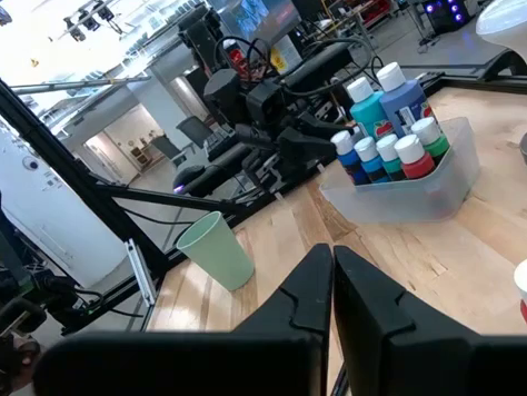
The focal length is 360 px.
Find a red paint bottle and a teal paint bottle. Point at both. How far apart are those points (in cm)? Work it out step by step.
Red paint bottle: at (417, 161), depth: about 39.1 cm
Teal paint bottle: at (368, 111), depth: about 45.1 cm
Gap across the image: about 8.0 cm
Depth gap = 45.1 - 39.1 = 6.0 cm
Distance = sqrt(gap across the image^2 + depth gap^2) = sqrt(8.0^2 + 6.0^2) = 10.0 cm
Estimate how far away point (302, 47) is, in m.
1.362
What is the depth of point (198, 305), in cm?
58.8
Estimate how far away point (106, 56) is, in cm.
424.6
